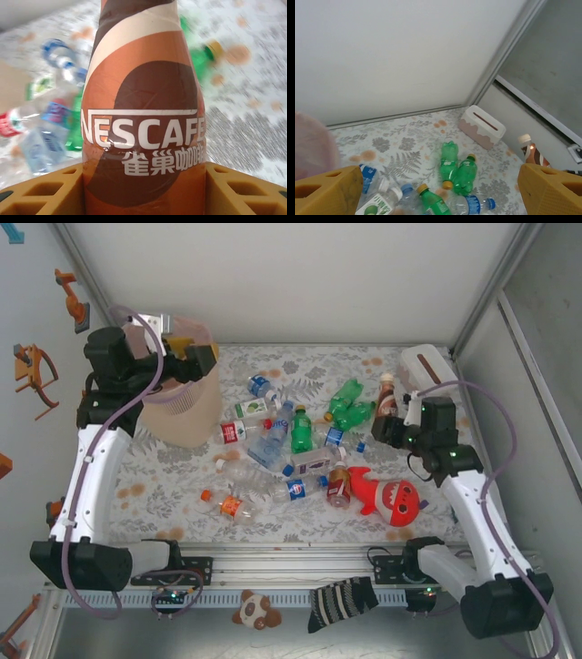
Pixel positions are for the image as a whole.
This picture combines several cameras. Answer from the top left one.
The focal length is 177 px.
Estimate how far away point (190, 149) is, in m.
0.064
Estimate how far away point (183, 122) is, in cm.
6.1
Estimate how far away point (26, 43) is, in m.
0.601
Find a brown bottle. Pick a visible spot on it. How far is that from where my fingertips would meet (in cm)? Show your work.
Where the fingertips would meet: pixel (145, 171), depth ≈ 9.4 cm
Brown bottle: pixel (143, 90), depth ≈ 6.0 cm
Ahead = object depth − fingertip depth = 6.0 − 9.4 = -3.4 cm
Right of the fingertips ≈ -0.1 cm
Down from the fingertips ≈ -4.0 cm
Total distance = √(ahead² + right² + down²) = √((-3.4)² + (-0.1)² + (-4.0)²) = 5.3 cm
